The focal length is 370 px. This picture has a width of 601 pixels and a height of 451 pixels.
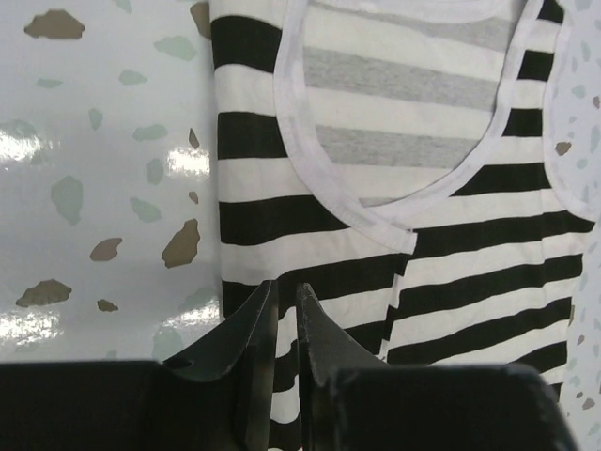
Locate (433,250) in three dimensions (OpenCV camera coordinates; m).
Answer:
(0.083, 0.014, 0.238)

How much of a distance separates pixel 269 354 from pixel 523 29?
0.27m

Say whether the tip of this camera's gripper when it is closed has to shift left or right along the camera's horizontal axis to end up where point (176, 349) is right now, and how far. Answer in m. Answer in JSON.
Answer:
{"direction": "left", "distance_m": 0.056}

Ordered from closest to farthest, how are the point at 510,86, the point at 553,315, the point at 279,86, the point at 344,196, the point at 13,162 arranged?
the point at 13,162, the point at 279,86, the point at 344,196, the point at 510,86, the point at 553,315

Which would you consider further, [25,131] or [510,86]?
[510,86]

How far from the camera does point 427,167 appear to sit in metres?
0.23

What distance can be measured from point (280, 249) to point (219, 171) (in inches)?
1.93

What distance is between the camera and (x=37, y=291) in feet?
0.50

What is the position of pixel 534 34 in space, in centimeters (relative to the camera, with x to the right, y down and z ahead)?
(15.7, -13.4, 24.9)

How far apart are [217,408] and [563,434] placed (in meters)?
0.04

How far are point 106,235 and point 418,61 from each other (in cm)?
19.2

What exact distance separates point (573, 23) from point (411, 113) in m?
0.16

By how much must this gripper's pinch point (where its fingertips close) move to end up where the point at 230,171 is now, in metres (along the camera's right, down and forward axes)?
(-0.027, -0.051, 0.023)

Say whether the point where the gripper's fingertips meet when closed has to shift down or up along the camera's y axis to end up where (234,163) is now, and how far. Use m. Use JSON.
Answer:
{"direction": "up", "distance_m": 0.055}

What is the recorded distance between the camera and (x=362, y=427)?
30mm

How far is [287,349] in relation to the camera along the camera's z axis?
0.20 meters

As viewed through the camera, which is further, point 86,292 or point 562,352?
point 562,352

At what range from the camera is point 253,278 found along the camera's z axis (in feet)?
0.60

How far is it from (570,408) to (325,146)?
0.35 m

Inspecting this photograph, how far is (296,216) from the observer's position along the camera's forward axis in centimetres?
19.1

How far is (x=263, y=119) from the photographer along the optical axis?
0.18m

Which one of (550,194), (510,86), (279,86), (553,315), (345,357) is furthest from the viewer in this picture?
(553,315)

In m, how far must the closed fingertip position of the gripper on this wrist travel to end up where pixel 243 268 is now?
0.04

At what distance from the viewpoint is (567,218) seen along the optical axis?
0.30 meters

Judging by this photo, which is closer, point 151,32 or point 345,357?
point 345,357

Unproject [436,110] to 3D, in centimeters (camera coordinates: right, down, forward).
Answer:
(8.0, -7.3, 22.4)

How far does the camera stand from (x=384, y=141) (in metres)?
0.21
